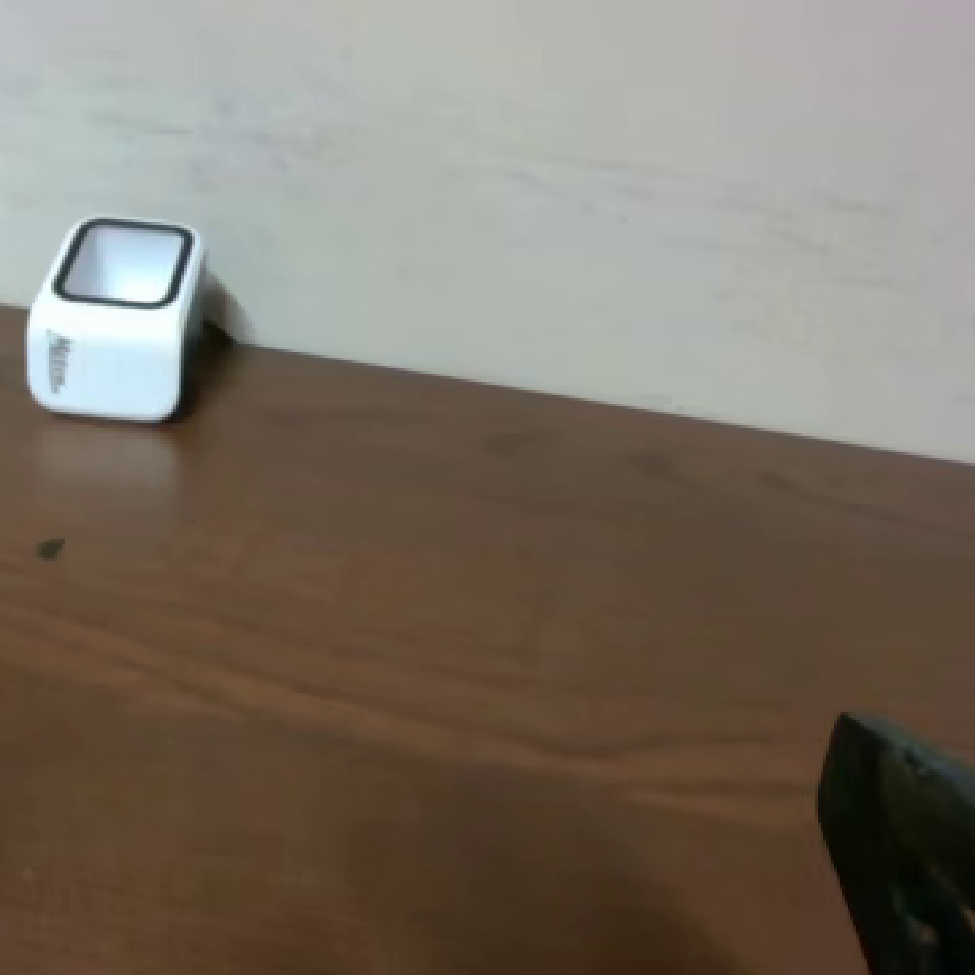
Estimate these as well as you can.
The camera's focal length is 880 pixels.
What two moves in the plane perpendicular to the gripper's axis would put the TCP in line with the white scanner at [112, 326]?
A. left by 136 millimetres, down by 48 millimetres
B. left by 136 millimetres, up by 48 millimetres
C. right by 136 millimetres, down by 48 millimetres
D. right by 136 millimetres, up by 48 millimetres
A
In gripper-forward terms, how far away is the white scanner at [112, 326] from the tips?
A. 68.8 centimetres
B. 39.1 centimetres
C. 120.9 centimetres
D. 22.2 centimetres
B
